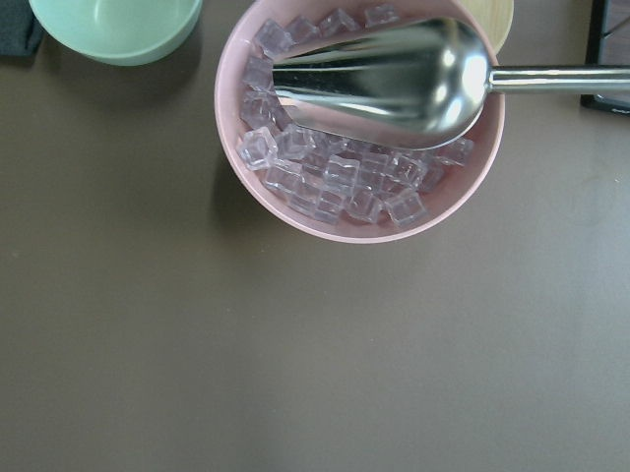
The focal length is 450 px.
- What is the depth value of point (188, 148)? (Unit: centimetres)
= 39.7
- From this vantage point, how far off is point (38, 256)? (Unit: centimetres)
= 38.3
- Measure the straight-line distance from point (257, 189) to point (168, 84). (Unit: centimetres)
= 16.1
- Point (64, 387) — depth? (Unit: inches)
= 14.8
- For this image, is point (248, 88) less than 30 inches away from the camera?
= yes
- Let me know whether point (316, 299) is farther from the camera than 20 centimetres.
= yes
